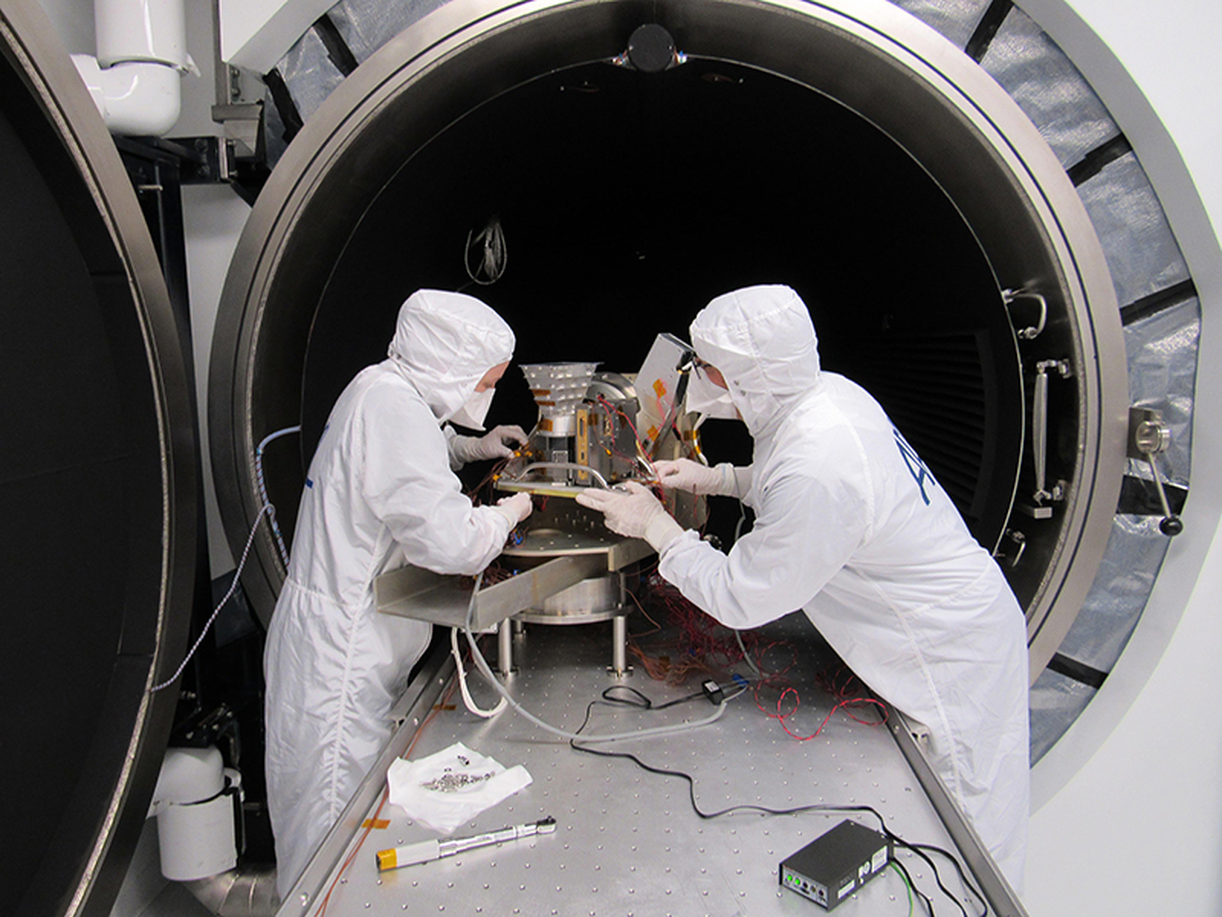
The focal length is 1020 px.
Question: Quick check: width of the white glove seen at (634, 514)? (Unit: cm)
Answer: ~9.8 cm

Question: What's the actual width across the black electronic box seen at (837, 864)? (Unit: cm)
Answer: ~9.1 cm

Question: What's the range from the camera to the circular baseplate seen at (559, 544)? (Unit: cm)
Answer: ~210.2 cm

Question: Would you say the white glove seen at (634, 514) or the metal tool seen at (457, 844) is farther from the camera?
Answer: The white glove

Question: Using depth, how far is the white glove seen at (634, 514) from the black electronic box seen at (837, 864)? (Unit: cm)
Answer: ~76.8 cm

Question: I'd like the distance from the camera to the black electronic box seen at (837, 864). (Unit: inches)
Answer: ~55.9 in

